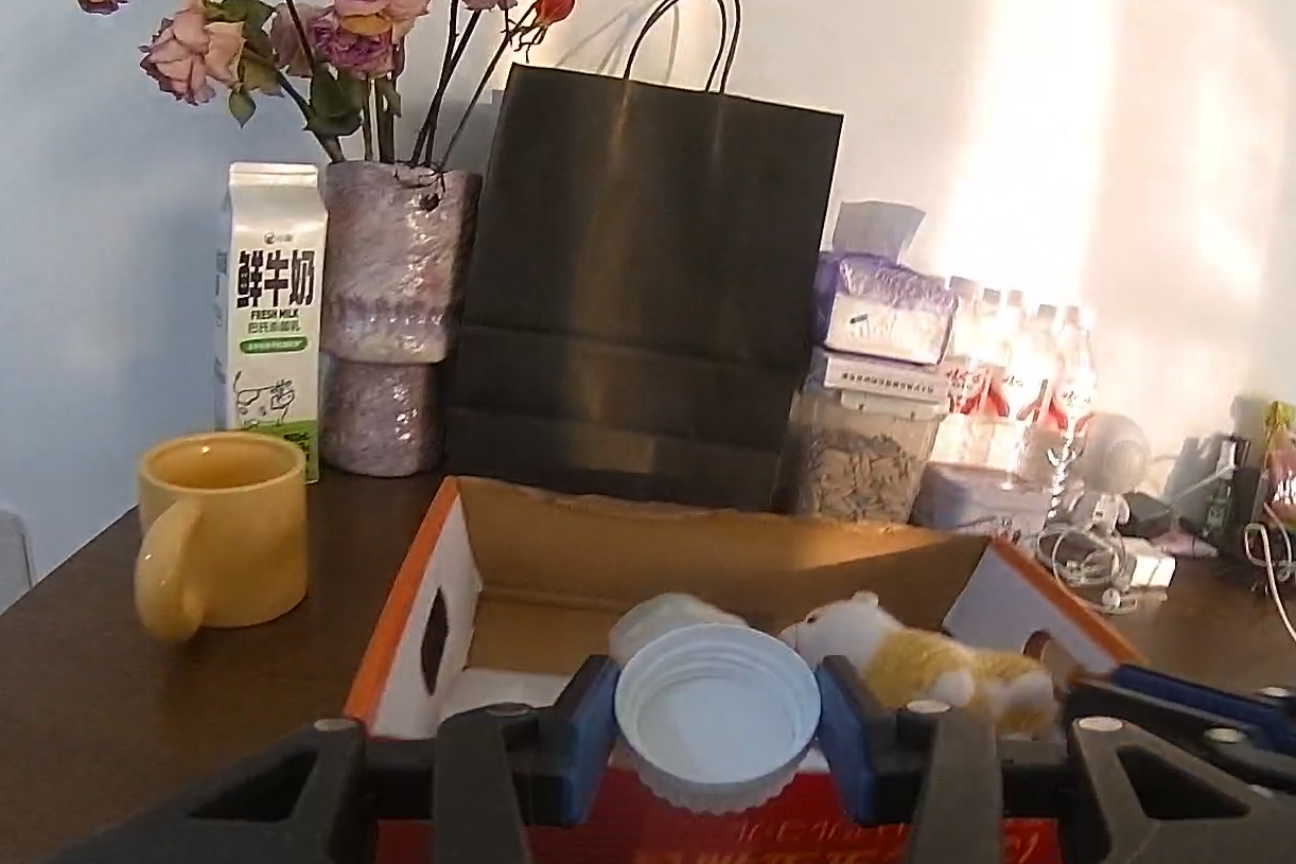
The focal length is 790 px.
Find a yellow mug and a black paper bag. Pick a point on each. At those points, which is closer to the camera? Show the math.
Yellow mug: at (223, 548), depth ≈ 32.8 cm
Black paper bag: at (647, 283), depth ≈ 57.0 cm
Depths: 32.8 < 57.0
Closer to the camera: yellow mug
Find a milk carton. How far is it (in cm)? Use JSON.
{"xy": [270, 304], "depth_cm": 47.6}
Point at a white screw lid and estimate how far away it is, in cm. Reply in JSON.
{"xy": [716, 720], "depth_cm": 12.9}
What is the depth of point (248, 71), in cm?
42.3
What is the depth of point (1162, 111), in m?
0.674
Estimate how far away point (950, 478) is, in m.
0.638
